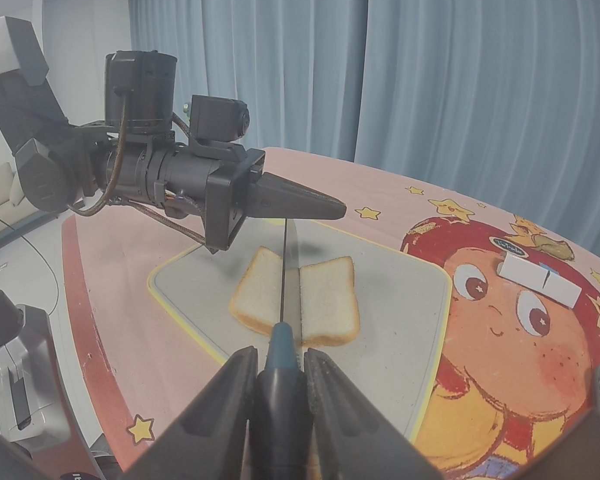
How far is the spot at pixel (225,139) away from the spot at pixel (345,276)?
[A] 26.2 centimetres [B] 13.8 centimetres
B
If you measured from the camera, would the spot at pixel (225,139) or the spot at pixel (304,202) be closer?
[A] the spot at pixel (225,139) [B] the spot at pixel (304,202)
A
Quick check: how far is the spot at pixel (373,412) from the spot at pixel (304,202)?
[A] 7.0 centimetres [B] 13.8 centimetres [C] 27.1 centimetres [D] 3.5 centimetres
B
Of the spot at pixel (171,260) and the spot at pixel (373,412), which is a longer way from the camera?
[A] the spot at pixel (373,412) [B] the spot at pixel (171,260)
B
is the spot at pixel (218,337) behind the spot at pixel (345,276) depth-wise
[A] No [B] Yes
A
